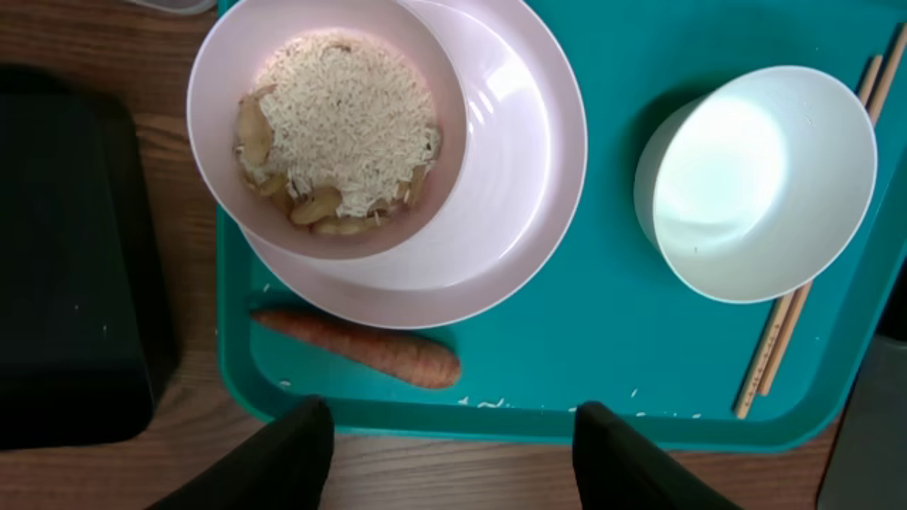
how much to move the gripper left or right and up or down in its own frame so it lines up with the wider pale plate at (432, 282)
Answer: Left 12 millimeters; down 61 millimeters.
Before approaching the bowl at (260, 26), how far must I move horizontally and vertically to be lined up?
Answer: Left 85 millimeters; up 75 millimeters.
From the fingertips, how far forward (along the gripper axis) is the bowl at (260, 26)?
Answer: 154 millimeters.
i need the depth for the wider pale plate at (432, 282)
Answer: 271 millimeters.
